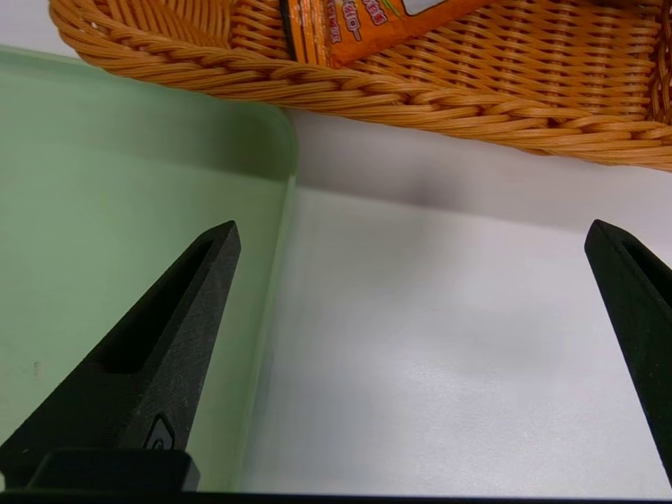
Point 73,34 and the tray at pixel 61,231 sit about 11.5 cm from each other.
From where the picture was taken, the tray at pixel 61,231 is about 24.1 cm away.
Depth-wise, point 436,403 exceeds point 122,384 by 15.4 cm.
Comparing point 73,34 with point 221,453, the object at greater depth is point 221,453.
